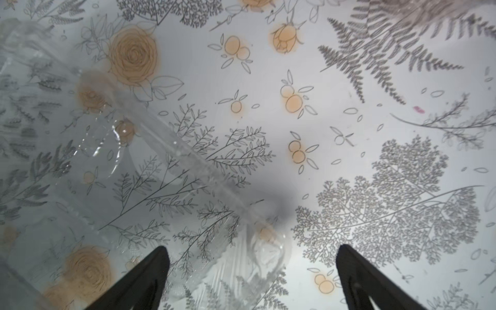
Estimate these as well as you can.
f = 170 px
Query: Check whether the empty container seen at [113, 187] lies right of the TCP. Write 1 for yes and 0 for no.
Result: 0
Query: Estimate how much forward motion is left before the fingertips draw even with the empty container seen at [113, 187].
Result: 5.3 cm
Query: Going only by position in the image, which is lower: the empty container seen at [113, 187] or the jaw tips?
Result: the jaw tips
